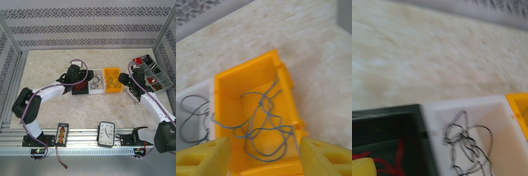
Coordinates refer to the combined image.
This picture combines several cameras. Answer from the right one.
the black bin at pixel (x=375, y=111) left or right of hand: left
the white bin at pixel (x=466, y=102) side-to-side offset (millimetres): right: 7
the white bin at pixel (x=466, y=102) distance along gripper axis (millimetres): 119
